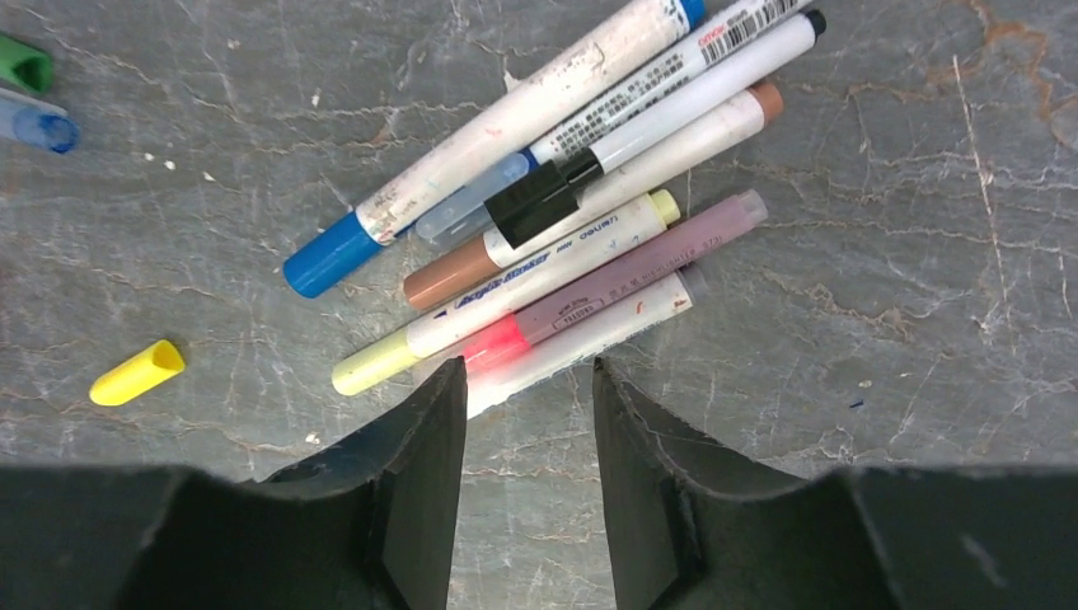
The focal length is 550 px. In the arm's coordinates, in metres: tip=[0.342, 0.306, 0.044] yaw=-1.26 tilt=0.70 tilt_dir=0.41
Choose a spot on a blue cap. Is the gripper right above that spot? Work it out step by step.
Blue cap: at (338, 250)
Where the gripper would land: (536, 347)
Gap right in the image ≈ -0.061 m
Gap up in the image ≈ 0.030 m
Image right, in the arm's axes = (cos(yaw), sin(yaw)) = (cos(-1.26), sin(-1.26)) = (0.306, -0.952)
Image up, in the arm's axes = (-sin(yaw), cos(yaw)) = (0.952, 0.306)
Move = gap right * image right + gap up * image up = -0.061 * (0.306, -0.952) + 0.030 * (0.952, 0.306) = (0.010, 0.067) m
Goal = tip + move = (0.342, 0.306) + (0.010, 0.067) = (0.352, 0.373) m
Distance to move = sqrt(0.010^2 + 0.067^2) = 0.068 m
Lined up (within 0.02 m)? 0.068 >= 0.02, so no
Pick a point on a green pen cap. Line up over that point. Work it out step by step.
Green pen cap: at (28, 69)
Where the gripper would land: (536, 347)
Gap right in the image ≈ -0.161 m
Gap up in the image ≈ 0.085 m
Image right, in the arm's axes = (cos(yaw), sin(yaw)) = (cos(-1.26), sin(-1.26)) = (0.306, -0.952)
Image up, in the arm's axes = (-sin(yaw), cos(yaw)) = (0.952, 0.306)
Move = gap right * image right + gap up * image up = -0.161 * (0.306, -0.952) + 0.085 * (0.952, 0.306) = (0.032, 0.179) m
Goal = tip + move = (0.342, 0.306) + (0.032, 0.179) = (0.374, 0.485) m
Distance to move = sqrt(0.032^2 + 0.179^2) = 0.182 m
Lined up before moving (within 0.02 m)? 0.182 >= 0.02, so no
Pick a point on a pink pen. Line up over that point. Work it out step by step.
Pink pen: at (723, 221)
Where the gripper would land: (536, 347)
Gap right in the image ≈ 0.053 m
Gap up in the image ≈ 0.039 m
Image right, in the arm's axes = (cos(yaw), sin(yaw)) = (cos(-1.26), sin(-1.26)) = (0.306, -0.952)
Image up, in the arm's axes = (-sin(yaw), cos(yaw)) = (0.952, 0.306)
Move = gap right * image right + gap up * image up = 0.053 * (0.306, -0.952) + 0.039 * (0.952, 0.306) = (0.053, -0.039) m
Goal = tip + move = (0.342, 0.306) + (0.053, -0.039) = (0.395, 0.267) m
Distance to move = sqrt(0.053^2 + (-0.039)^2) = 0.066 m
Lined up before moving (within 0.02 m)? 0.066 >= 0.02, so no
